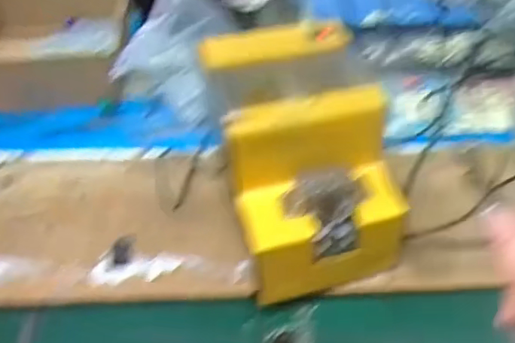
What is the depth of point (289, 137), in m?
0.401
